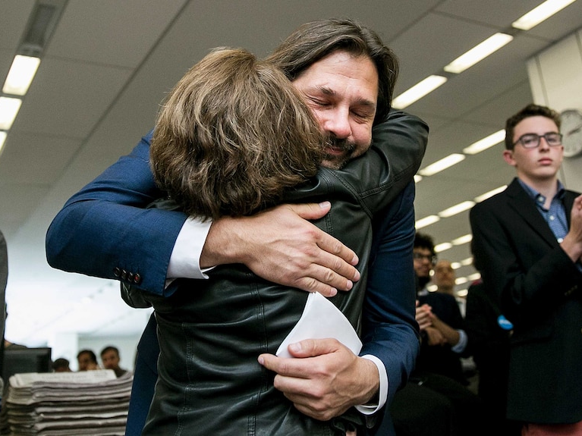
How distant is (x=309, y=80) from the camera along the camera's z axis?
127 cm

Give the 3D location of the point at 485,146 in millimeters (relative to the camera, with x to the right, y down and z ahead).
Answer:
(2083, -765, 7230)

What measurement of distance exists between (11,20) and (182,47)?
1.15 m

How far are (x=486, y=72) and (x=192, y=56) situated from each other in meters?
2.35

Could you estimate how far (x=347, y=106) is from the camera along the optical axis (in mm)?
1236

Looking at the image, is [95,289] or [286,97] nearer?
[286,97]

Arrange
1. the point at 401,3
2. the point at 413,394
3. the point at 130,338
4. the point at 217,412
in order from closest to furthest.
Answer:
the point at 217,412
the point at 413,394
the point at 401,3
the point at 130,338

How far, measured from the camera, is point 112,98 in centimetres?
570

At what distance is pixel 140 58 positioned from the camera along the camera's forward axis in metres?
5.03

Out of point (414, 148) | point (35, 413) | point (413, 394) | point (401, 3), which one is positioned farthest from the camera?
point (401, 3)

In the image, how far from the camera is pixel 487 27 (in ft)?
15.6

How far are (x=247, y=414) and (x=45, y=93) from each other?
5.14m

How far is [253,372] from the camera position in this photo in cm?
95

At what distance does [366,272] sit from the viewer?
1125 mm

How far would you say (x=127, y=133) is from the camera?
21.1ft

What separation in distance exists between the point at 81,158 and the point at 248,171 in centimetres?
645

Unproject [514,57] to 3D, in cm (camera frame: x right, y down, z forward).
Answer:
(173, -124, 522)

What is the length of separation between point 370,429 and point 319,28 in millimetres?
761

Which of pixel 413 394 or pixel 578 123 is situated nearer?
pixel 413 394

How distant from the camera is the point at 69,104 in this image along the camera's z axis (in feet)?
18.7

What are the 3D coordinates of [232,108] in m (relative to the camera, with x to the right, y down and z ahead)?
(-0.08, -0.16, 0.95)

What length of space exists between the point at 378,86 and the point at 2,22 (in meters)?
3.83

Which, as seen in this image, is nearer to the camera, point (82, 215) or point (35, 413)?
point (82, 215)
